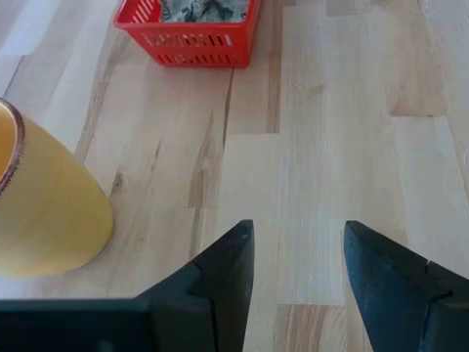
If a spotlight crossed the photo starting at the left edge, would it light the cup before or after lighting the centre?
before
If the robot was trying to centre the cup, did its aim overshoot to the left?
no
